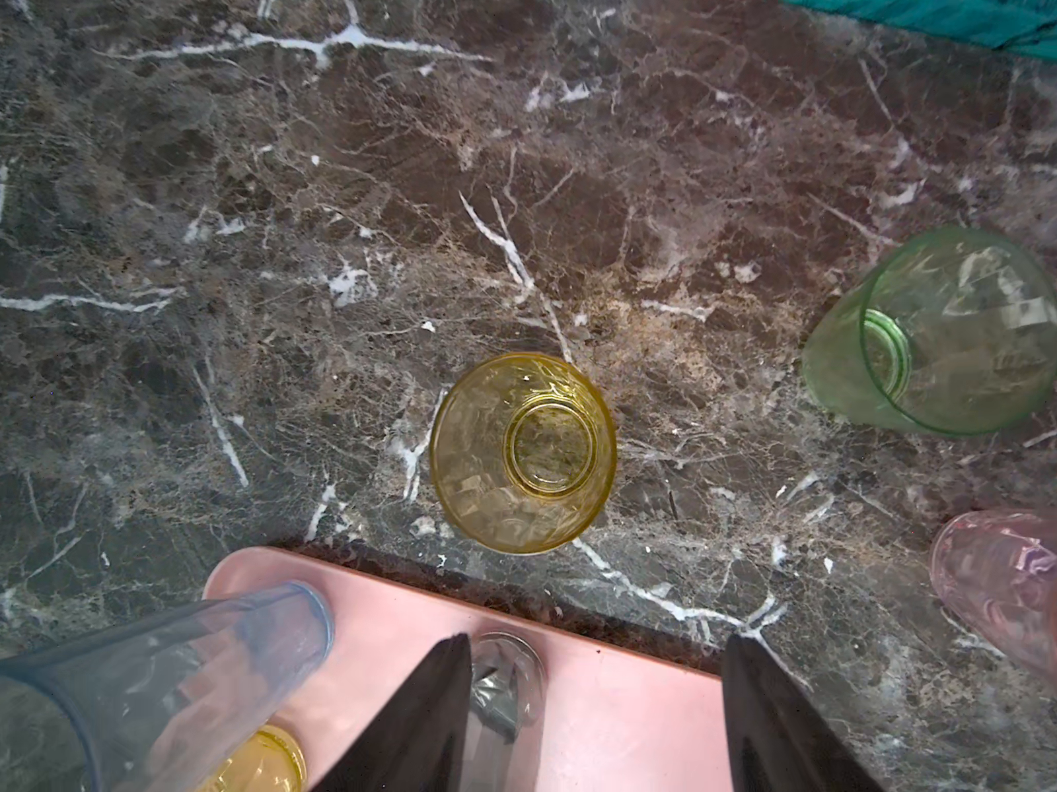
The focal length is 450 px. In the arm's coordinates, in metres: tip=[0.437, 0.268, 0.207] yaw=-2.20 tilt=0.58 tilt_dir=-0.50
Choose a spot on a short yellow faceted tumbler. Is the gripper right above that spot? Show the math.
Short yellow faceted tumbler: at (521, 433)
Where the gripper would land: (613, 529)
Gap right in the image: about -0.058 m
Gap up in the image: about 0.056 m
Image right, in the arm's axes = (cos(yaw), sin(yaw)) = (cos(-2.20), sin(-2.20)) = (-0.589, -0.808)
Image up, in the arm's axes = (-sin(yaw), cos(yaw)) = (0.808, -0.589)
Move = gap right * image right + gap up * image up = -0.058 * (-0.589, -0.808) + 0.056 * (0.808, -0.589) = (0.079, 0.014) m
New position = tip + move = (0.437, 0.268) + (0.079, 0.014) = (0.516, 0.282) m
Distance to move = sqrt(0.079^2 + 0.014^2) = 0.080 m
Lined up (within 0.02 m)? 0.080 >= 0.02, so no
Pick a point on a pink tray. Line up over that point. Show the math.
Pink tray: at (635, 730)
Where the gripper would land: (613, 529)
Gap right in the image: about 0.014 m
Gap up in the image: about -0.112 m
Image right, in the arm's axes = (cos(yaw), sin(yaw)) = (cos(-2.20), sin(-2.20)) = (-0.589, -0.808)
Image up, in the arm's axes = (-sin(yaw), cos(yaw)) = (0.808, -0.589)
Move = gap right * image right + gap up * image up = 0.014 * (-0.589, -0.808) + (-0.112) * (0.808, -0.589) = (-0.099, 0.055) m
New position = tip + move = (0.437, 0.268) + (-0.099, 0.055) = (0.338, 0.323) m
Distance to move = sqrt((-0.099)^2 + 0.055^2) = 0.113 m
Lined up already (within 0.02 m)? 0.113 >= 0.02, so no
